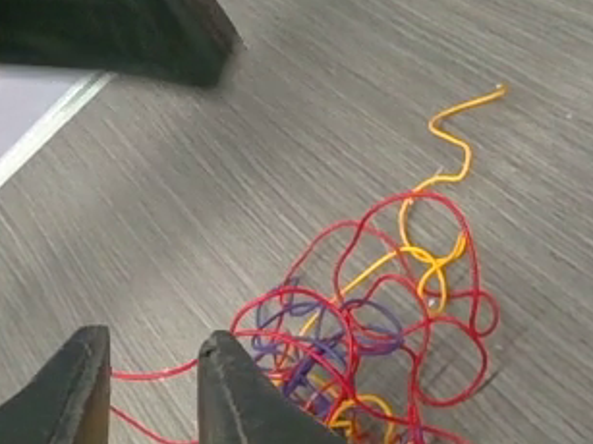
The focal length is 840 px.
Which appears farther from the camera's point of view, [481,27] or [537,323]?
[481,27]

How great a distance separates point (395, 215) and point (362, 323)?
0.057 meters

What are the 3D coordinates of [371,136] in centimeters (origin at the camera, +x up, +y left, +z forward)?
(4.4, -3.7, 44.4)

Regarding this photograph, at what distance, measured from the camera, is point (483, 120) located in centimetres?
42.2

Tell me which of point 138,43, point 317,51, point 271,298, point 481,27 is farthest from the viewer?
point 317,51

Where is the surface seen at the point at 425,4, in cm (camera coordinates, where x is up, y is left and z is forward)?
(11.9, -6.9, 47.7)

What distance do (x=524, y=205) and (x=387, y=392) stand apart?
10.3 centimetres

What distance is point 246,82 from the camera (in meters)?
0.506

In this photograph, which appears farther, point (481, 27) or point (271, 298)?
point (481, 27)

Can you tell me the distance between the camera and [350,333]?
1.276 ft

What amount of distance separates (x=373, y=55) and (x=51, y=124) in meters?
0.239

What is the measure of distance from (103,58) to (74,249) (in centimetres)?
29.5

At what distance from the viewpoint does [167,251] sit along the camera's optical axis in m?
0.465

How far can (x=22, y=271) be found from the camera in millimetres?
507

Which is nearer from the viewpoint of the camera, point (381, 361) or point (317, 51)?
point (381, 361)

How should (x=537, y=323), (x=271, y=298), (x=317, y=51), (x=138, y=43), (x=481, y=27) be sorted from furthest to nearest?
(x=317, y=51)
(x=481, y=27)
(x=271, y=298)
(x=537, y=323)
(x=138, y=43)

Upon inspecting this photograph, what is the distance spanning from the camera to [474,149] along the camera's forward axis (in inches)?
16.35

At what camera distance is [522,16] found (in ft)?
1.456

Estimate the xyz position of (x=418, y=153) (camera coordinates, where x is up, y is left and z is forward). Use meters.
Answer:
(0.034, -0.058, 0.428)

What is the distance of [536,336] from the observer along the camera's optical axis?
35.6cm

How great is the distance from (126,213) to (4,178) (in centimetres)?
13.3

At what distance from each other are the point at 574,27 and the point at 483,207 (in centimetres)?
10.4

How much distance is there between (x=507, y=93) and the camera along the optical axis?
42.4cm
